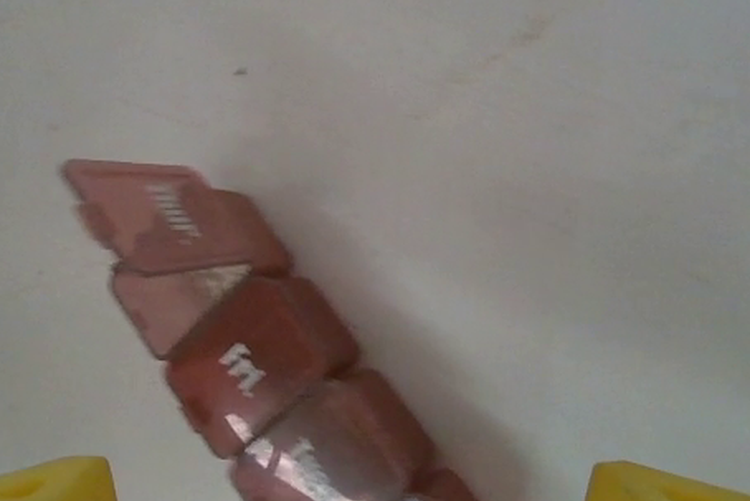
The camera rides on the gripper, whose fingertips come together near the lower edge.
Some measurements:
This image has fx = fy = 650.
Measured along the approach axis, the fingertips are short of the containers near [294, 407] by 4.2cm.
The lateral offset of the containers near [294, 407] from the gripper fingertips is 1.2cm to the left.
